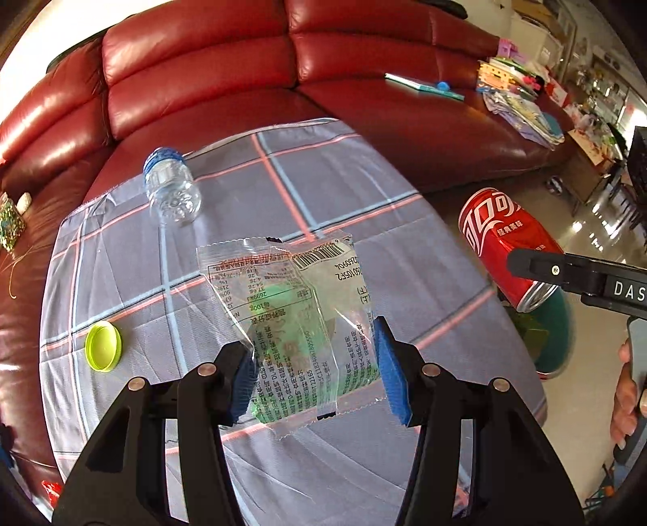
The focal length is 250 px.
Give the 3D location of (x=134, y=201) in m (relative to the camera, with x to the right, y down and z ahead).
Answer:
(-0.279, -0.090, 0.291)

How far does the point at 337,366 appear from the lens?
0.311 feet

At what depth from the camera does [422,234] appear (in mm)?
263

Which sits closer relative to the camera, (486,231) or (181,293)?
(486,231)

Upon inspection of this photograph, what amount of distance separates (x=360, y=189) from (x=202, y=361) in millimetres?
259

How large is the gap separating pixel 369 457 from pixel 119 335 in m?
0.26

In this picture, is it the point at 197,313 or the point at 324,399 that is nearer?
the point at 324,399

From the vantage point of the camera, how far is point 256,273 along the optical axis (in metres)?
0.09

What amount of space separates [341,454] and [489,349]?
0.557 ft

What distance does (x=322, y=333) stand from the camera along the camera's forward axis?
9.4 centimetres

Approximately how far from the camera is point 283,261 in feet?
0.32

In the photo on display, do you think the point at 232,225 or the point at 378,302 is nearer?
the point at 378,302

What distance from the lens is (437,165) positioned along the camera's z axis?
1.692 feet

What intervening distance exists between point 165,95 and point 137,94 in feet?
0.39

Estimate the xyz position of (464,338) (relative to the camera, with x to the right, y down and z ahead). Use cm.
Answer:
(13.7, 7.3, 20.1)

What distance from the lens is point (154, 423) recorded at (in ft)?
0.17

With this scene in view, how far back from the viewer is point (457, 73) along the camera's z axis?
0.85 m

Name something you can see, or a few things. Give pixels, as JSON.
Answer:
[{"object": "clear wrapper", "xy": [299, 316]}]
